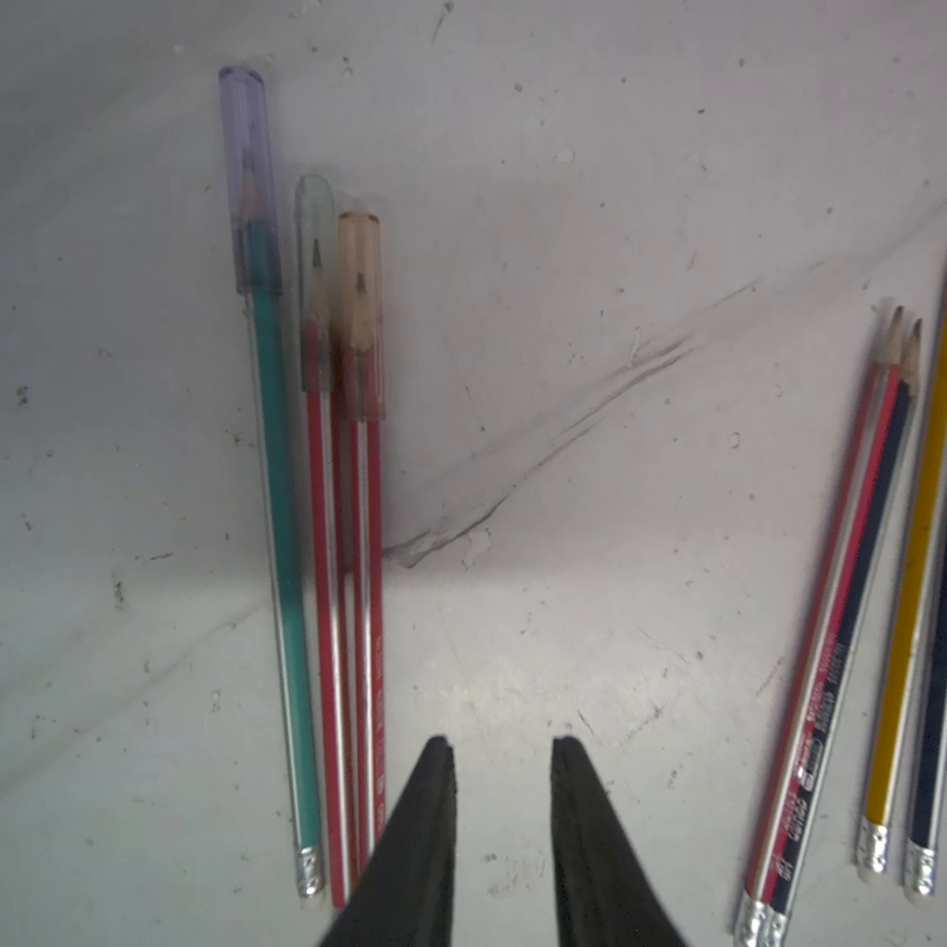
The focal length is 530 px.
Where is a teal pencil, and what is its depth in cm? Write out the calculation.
Location: (242, 93)
Endpoints: (240, 67), (311, 895)
Size in pixels = √((311 − 240)² + (895 − 67)²) = 831 px
Actual size ≈ 20.7 cm
Depth = focal length × actual size / size in pixels = 530 × 20.7 / 831 = 13.2 cm
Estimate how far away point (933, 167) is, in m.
0.14
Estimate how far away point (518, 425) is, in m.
0.14
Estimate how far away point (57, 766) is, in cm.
14.6
